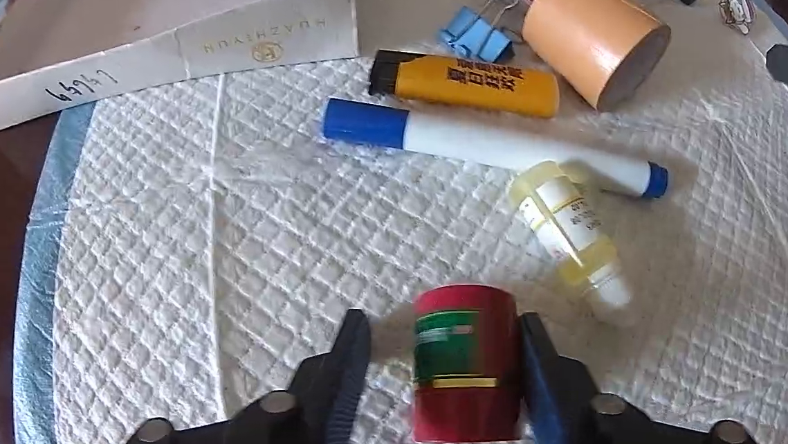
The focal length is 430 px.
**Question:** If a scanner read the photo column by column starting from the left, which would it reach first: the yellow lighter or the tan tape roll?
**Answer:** the yellow lighter

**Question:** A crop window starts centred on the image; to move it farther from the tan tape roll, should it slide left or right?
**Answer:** left

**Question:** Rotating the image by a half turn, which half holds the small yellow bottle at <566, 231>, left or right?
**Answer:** left

